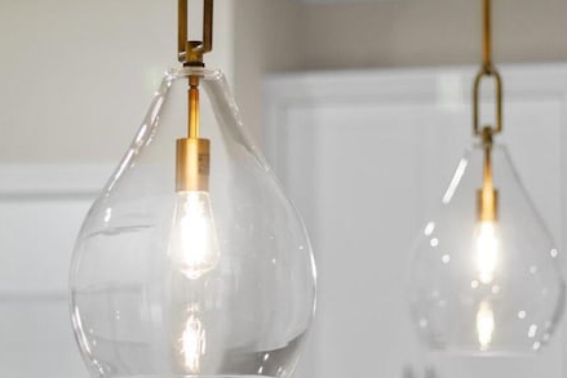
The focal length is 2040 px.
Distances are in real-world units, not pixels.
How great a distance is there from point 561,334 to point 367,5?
1313mm

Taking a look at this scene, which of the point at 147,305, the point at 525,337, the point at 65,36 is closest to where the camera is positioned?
the point at 147,305

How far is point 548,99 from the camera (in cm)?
557

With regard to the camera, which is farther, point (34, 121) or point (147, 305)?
point (34, 121)

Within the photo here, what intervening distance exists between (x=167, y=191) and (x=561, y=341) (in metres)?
3.76

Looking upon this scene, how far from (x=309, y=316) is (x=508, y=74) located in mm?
3738

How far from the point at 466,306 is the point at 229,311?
1608 mm

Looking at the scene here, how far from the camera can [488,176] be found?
344cm

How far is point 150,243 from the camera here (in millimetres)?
1837

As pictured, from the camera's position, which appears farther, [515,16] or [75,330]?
[515,16]

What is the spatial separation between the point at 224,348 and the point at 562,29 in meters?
4.28

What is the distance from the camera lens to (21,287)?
6060 mm

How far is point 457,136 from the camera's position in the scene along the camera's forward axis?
223 inches

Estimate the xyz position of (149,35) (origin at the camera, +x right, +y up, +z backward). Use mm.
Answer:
(-372, 426, -5647)

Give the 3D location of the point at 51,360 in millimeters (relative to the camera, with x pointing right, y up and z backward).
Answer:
(-678, -501, -5968)

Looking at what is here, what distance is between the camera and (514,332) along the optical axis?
3.37 meters

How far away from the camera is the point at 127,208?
1.88 meters

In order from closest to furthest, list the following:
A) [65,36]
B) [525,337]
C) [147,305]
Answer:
[147,305], [525,337], [65,36]

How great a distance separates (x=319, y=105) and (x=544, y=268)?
8.23 feet

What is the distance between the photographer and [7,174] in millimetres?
5762

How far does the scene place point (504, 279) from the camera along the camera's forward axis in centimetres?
338

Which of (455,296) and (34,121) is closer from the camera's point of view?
(455,296)

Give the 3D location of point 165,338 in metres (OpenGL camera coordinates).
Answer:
(-0.11, -0.14, -1.85)
